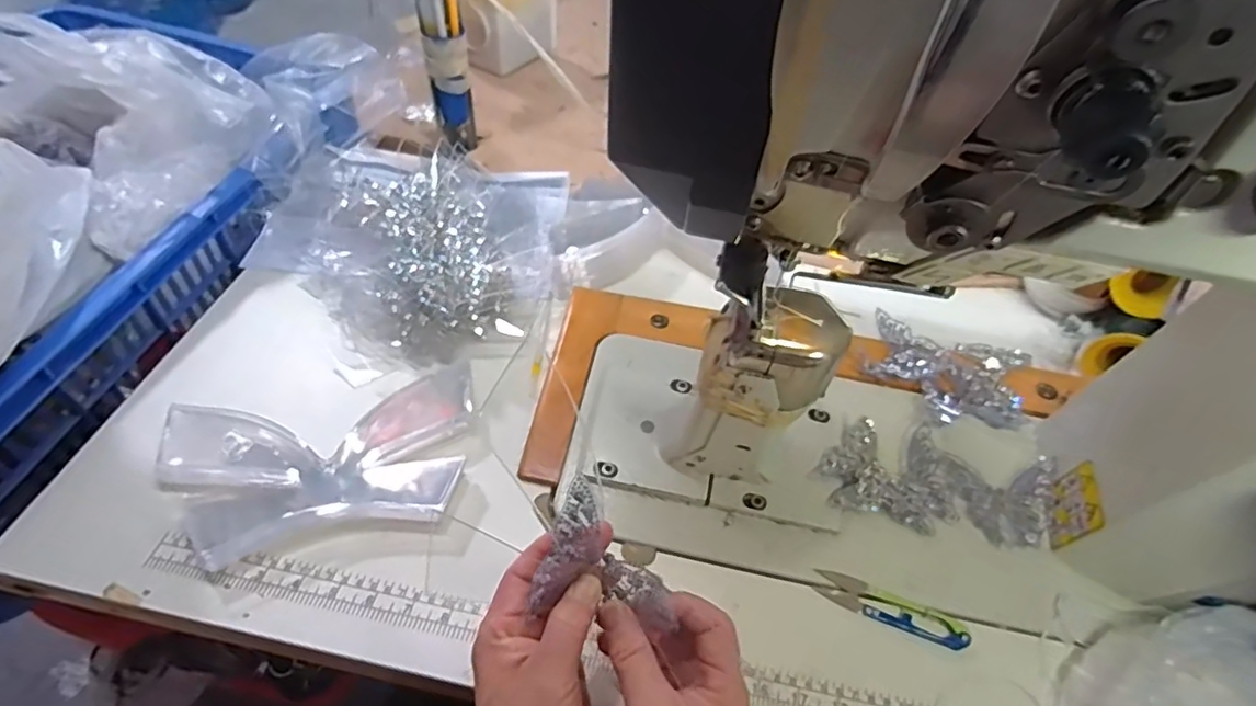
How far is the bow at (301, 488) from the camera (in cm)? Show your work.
Opposite edges: (155, 464), (471, 418)
Real size: about 23.7 cm
Apparent size = sqrt((471 - 155)^2 + (464 - 418)^2) = 319 px
Focal length: about 650 px
Depth = focal length * real size / apparent size = 650 * 23.7 / 319 = 48.3 cm
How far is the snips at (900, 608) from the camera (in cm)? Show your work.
Opposite edges: (812, 586), (969, 646)
Real size: about 11.7 cm
Apparent size = sqrt((969 - 812)^2 + (646 - 586)^2) = 168 px
Depth = focal length * real size / apparent size = 650 * 11.7 / 168 = 45.3 cm
